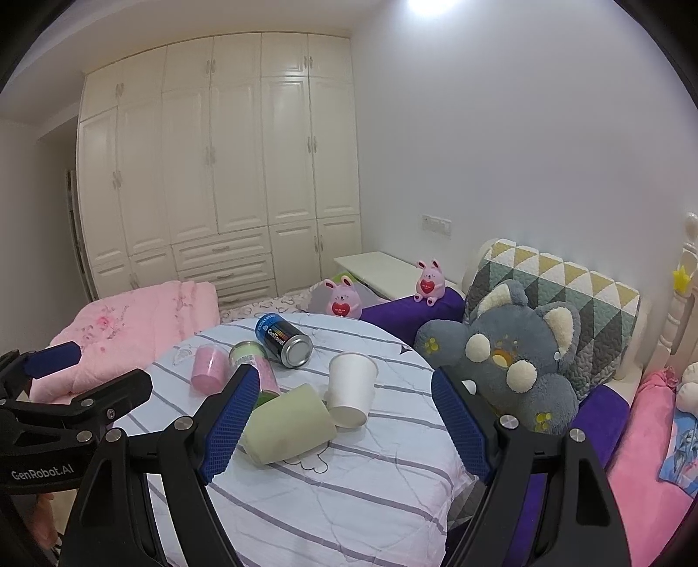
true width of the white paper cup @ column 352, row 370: 60 mm.
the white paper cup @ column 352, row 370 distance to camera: 341 mm.
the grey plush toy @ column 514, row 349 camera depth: 648 mm.
